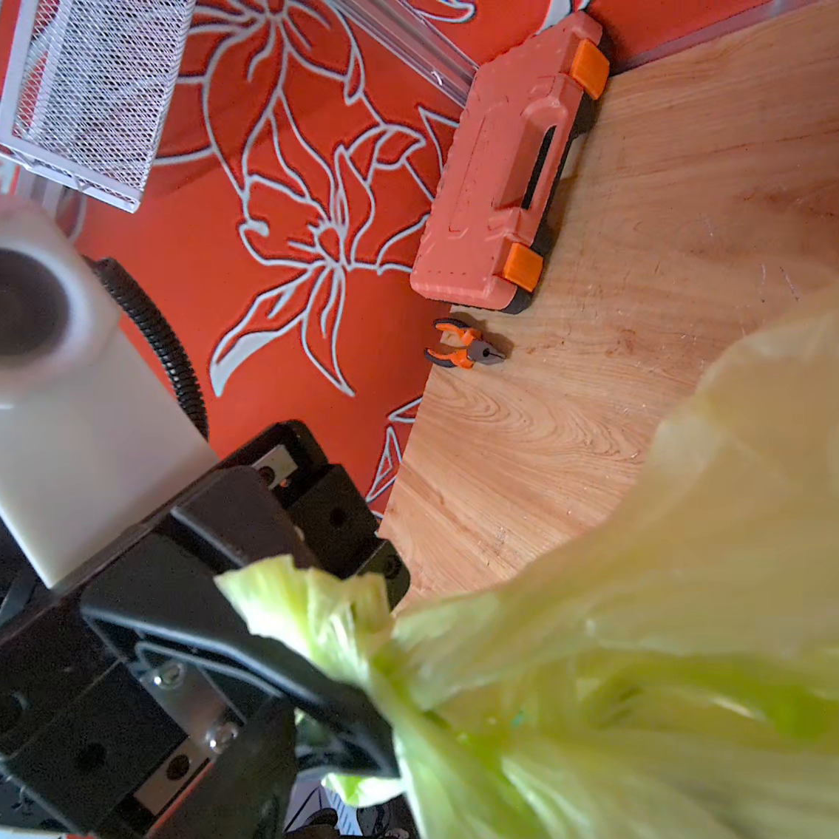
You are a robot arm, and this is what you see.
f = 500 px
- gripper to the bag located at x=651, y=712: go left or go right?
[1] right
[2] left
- 1
